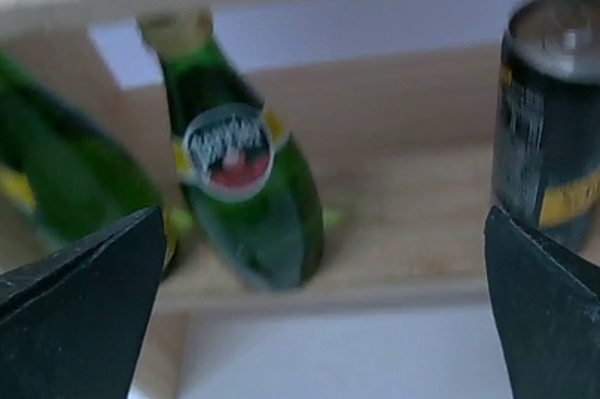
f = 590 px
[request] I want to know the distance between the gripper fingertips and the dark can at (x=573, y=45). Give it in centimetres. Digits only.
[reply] 14.1
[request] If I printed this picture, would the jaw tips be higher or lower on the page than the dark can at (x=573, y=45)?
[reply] lower
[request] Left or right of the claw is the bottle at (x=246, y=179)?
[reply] left
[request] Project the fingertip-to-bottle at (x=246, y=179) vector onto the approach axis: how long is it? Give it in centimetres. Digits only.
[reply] 8.1
